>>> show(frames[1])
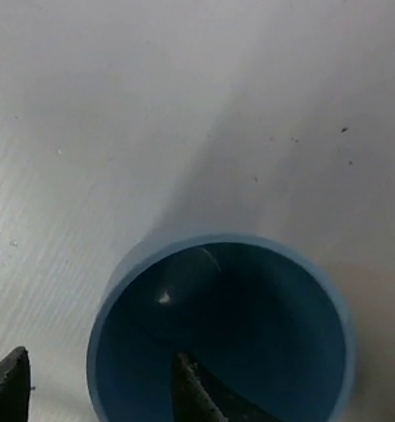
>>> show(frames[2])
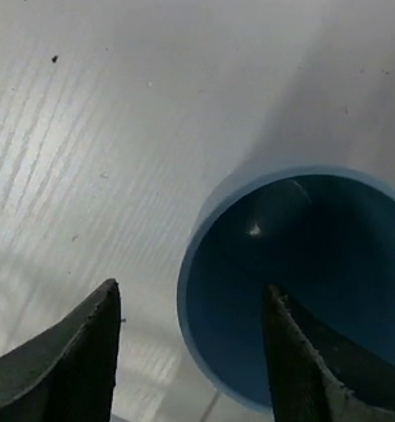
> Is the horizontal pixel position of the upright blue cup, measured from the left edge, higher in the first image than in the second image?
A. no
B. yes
A
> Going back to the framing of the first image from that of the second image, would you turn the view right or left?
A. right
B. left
A
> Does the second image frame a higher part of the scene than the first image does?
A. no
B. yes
A
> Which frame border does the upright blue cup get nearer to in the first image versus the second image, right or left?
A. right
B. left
B
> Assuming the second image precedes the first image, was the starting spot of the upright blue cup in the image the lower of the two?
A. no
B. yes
A
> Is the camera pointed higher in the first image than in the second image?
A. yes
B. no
A
